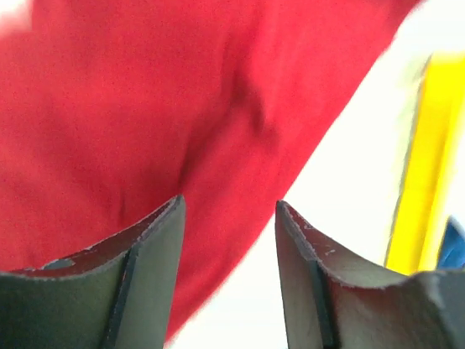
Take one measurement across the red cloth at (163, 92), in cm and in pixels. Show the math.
Real span: about 23.1 cm
Opposite edges: (33, 3), (293, 181)
Apparent span = sqrt((293 - 33)^2 + (181 - 3)^2) = 315 px
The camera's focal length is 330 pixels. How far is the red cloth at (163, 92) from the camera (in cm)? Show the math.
Depth = focal length * real span / apparent span = 330 * 23.1 / 315 = 24.2 cm
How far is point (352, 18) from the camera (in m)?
0.308
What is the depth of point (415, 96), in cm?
39.9
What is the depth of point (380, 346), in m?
0.044
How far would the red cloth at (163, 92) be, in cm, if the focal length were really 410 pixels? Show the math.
Depth = focal length * real span / apparent span = 410 * 23.1 / 315 = 30.1 cm
